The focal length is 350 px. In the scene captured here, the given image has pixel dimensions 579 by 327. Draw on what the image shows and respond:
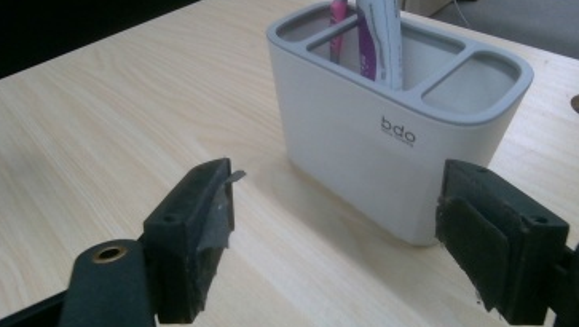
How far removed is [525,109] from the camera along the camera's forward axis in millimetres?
322

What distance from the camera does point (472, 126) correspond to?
150 mm

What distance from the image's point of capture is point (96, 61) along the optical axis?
446mm

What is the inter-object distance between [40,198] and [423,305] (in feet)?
1.001

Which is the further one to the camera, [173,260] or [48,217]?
[48,217]

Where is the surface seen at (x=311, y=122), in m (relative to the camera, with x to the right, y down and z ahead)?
(0.015, -0.028, 0.232)

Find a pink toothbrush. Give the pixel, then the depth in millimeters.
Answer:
[337,8], 236 millimeters

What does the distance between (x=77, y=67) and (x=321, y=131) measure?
367mm

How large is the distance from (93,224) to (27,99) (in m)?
0.224

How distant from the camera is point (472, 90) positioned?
199mm

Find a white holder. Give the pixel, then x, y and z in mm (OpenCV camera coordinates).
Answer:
(393,136), at (55, -14, 180)

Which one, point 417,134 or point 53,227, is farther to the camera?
point 53,227

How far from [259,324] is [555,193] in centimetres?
23.9

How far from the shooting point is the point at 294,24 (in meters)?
0.235

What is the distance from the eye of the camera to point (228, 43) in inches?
17.86

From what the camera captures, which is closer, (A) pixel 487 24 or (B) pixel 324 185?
(B) pixel 324 185

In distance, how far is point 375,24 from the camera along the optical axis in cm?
20.5

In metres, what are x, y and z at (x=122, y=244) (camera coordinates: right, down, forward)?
(-0.032, 0.016, 0.068)

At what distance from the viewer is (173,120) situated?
351 millimetres

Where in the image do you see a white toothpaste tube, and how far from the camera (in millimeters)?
[380, 21], 202 millimeters
